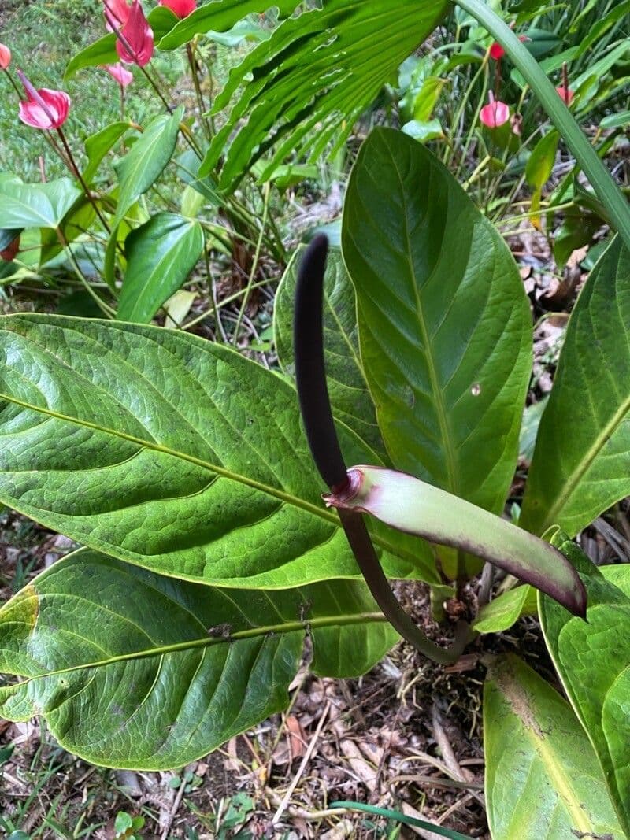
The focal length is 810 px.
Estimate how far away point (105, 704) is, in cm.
51.2
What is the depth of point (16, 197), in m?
0.816
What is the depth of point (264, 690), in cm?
55.2
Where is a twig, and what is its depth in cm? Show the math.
Pixel: (301, 766)
Endpoints: (272, 823), (329, 701)
Apparent size = sqrt((329 - 272)**2 + (823 - 701)**2) = 135 px
Physical size ~ 11.2 cm
Depth = focal length * physical size / apparent size = 810 * 11.2 / 135 = 67.2 cm
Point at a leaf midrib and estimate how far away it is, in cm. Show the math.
Pixel: (223, 639)
Endpoints: (4, 686), (380, 612)
Apparent size = sqrt((380 - 4)**2 + (686 - 612)**2) = 383 px
Physical size ~ 27.3 cm
Depth = focal length * physical size / apparent size = 810 * 27.3 / 383 = 57.7 cm
